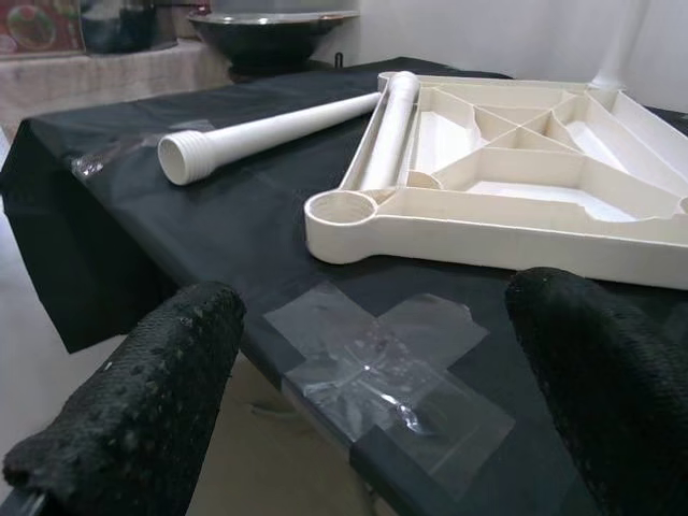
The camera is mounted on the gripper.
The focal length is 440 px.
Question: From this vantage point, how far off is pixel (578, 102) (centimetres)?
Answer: 55.3 cm

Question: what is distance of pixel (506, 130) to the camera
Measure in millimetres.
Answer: 475 mm

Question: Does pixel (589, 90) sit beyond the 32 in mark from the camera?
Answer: no

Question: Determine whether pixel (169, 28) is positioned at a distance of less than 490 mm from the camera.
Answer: no

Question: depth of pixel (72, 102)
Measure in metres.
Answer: 1.004 m

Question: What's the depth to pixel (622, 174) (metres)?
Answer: 0.359 m

